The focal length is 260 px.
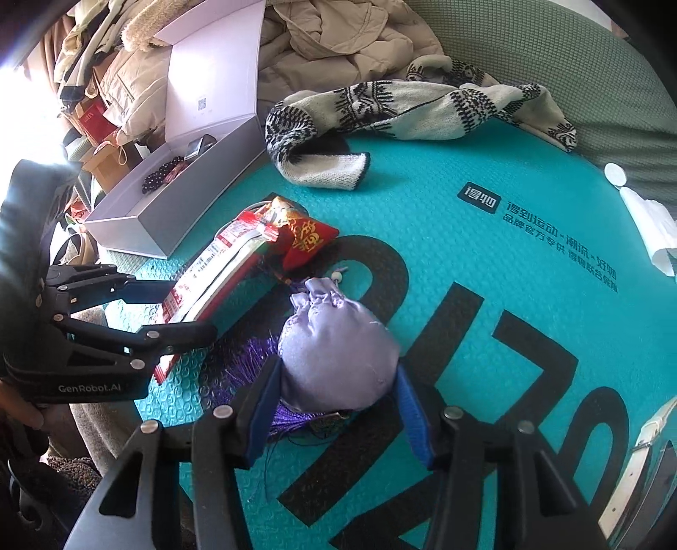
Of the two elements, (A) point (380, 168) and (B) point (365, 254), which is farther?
(A) point (380, 168)

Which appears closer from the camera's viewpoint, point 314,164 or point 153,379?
point 153,379

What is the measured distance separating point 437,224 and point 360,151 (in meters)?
0.15

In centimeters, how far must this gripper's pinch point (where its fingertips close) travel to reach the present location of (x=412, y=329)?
5.4

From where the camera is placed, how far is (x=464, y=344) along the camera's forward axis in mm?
142

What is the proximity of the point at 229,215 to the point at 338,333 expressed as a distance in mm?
200

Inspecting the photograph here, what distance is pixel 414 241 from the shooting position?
0.629ft

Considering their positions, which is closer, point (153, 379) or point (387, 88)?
point (153, 379)

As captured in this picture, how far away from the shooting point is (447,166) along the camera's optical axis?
244mm

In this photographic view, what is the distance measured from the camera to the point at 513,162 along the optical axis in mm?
245

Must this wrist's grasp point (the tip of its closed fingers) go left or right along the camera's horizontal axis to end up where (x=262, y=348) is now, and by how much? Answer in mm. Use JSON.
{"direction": "left", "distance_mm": 49}

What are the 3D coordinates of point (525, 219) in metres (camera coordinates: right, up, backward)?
(0.177, 0.068, -0.189)

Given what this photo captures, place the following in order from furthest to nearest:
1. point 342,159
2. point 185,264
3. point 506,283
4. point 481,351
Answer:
point 342,159, point 185,264, point 506,283, point 481,351

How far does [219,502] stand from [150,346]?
101 mm

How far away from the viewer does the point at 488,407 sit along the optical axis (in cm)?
11.9

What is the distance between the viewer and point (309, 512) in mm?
102

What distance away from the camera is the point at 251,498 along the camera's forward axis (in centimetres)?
10.8

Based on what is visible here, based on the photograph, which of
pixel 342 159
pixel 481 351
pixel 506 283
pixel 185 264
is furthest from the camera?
pixel 342 159

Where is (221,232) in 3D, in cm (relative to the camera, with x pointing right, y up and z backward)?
(-8.9, 4.7, -18.5)

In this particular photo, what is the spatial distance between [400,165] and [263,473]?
29.8 cm

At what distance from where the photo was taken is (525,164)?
24.1 cm

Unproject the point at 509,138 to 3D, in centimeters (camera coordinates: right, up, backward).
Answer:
(26.9, 24.1, -28.5)

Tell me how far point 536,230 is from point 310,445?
24.8 cm

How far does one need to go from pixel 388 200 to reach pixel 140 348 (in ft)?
0.72

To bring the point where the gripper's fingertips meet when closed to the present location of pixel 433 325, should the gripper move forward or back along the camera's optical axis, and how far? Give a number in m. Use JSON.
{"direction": "forward", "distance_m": 0.024}

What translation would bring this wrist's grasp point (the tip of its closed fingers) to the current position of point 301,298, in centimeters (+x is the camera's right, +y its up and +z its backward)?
(-2.0, 3.3, -1.1)

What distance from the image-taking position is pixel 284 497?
10.8 centimetres
